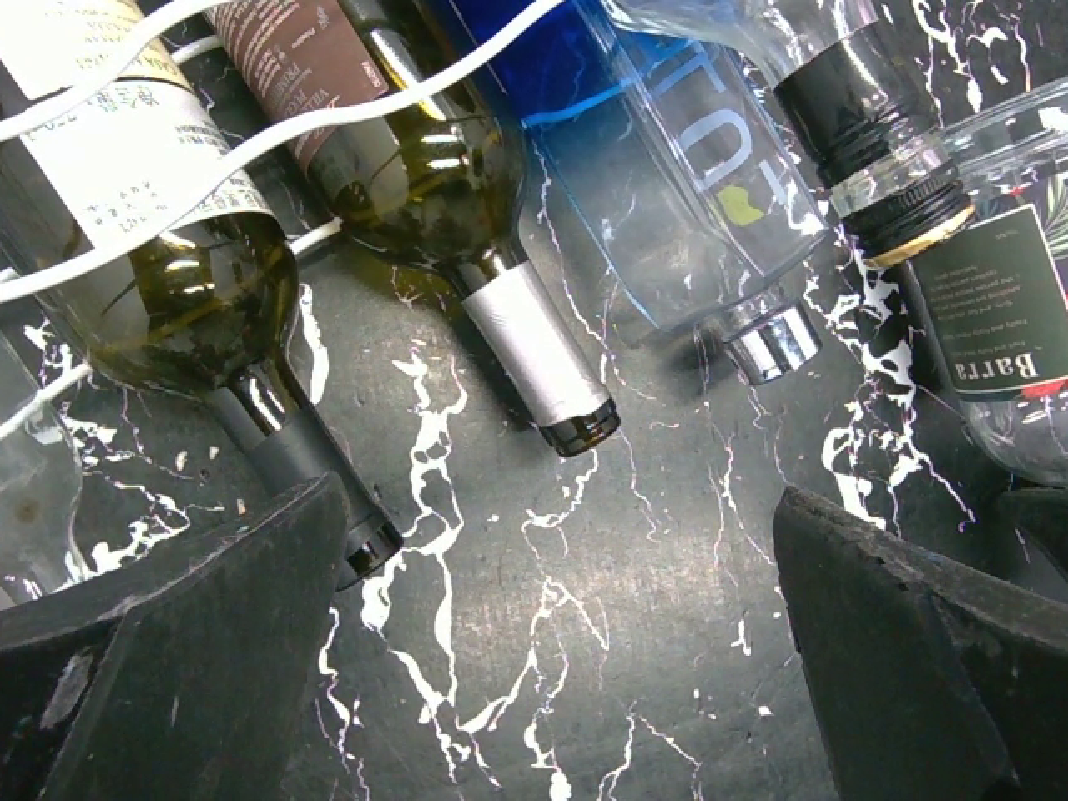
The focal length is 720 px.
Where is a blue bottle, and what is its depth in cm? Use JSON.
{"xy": [649, 125], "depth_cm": 24.2}
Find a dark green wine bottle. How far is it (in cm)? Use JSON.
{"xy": [179, 317], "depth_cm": 21.6}
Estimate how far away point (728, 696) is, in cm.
32.0
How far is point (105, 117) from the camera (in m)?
0.20
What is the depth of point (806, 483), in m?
0.33
